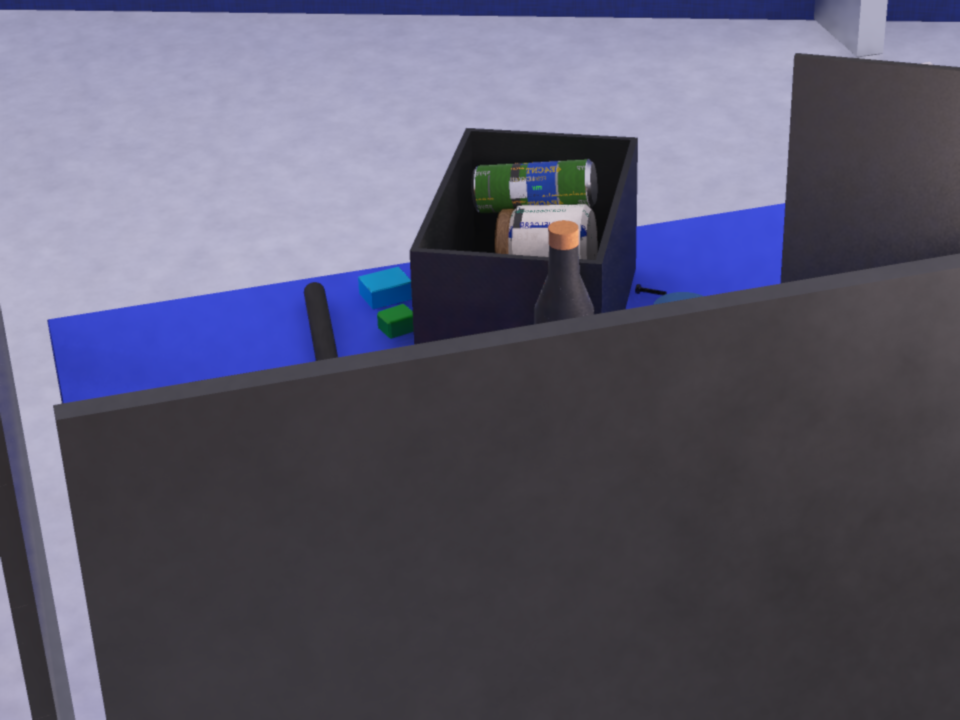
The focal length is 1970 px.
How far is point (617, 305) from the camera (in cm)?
216.5
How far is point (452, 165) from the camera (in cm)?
219.5
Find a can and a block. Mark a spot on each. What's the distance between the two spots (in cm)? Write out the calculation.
Can: pixel (534, 185), depth ≈ 217.0 cm
Block: pixel (385, 288), depth ≈ 225.9 cm
Gap in the image plane ≈ 20.1 cm
Depth gap = 225.9 − 217.0 = 8.9 cm
Straight-line distance = √(gap in the image plane² + depth gap²) = √(20.1² + 8.9²) = 22.0 cm
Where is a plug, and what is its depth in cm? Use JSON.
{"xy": [395, 321], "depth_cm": 220.0}
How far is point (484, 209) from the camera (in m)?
2.198
